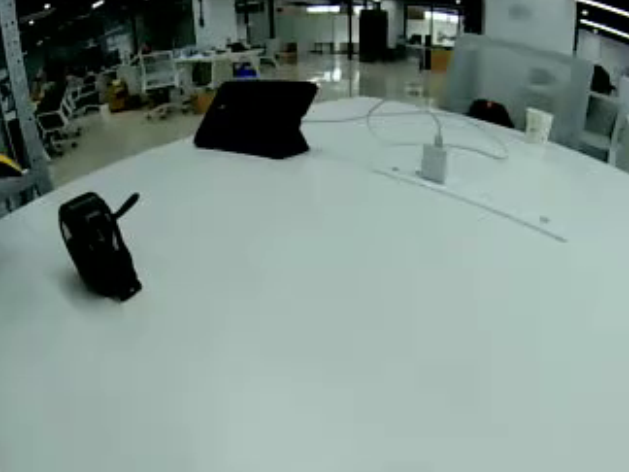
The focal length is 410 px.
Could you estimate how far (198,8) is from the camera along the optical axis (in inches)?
207.16

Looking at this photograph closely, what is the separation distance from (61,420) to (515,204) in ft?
1.819

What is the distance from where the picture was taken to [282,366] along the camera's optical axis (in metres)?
0.272

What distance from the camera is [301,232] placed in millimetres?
434

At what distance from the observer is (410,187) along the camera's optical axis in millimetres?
539

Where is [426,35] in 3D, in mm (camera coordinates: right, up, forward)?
(1538, 2867, 5149)

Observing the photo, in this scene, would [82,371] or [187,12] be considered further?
[187,12]

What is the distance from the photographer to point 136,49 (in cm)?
514.0

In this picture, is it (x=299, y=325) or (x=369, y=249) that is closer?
(x=299, y=325)

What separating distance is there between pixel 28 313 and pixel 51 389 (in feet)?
0.407

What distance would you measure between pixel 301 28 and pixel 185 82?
7.243 feet

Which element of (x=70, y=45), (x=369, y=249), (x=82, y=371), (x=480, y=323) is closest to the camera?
(x=82, y=371)

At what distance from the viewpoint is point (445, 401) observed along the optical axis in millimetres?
243

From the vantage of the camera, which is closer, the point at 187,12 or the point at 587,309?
the point at 587,309

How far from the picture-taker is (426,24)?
516.2cm

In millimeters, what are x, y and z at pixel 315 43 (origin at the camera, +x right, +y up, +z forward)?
(40, 2796, 5477)

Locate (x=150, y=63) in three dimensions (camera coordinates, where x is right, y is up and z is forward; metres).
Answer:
(-1.909, 2.194, 4.426)

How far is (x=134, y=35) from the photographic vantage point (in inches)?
203.97

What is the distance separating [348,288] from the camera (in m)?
0.348

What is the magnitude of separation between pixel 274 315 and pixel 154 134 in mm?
3478

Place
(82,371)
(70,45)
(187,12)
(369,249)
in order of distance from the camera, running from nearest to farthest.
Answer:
(82,371) → (369,249) → (70,45) → (187,12)

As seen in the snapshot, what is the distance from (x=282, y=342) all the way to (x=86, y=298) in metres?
0.203

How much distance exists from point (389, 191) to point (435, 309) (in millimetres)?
236
